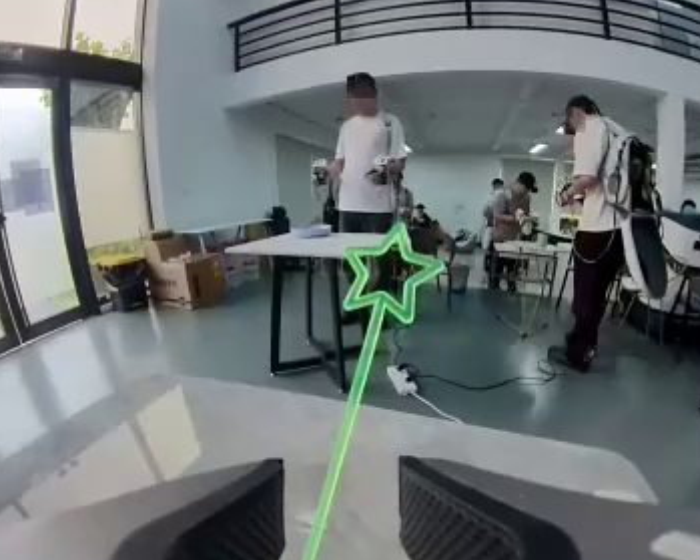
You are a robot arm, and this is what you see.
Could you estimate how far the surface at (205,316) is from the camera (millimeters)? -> About 2496 millimeters
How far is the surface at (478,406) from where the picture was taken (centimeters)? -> About 132.8 centimeters
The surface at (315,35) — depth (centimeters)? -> About 317.8 centimeters
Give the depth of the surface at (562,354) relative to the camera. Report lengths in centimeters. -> About 173.0 centimeters
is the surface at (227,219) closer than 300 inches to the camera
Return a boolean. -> True
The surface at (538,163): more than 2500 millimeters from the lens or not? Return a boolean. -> True
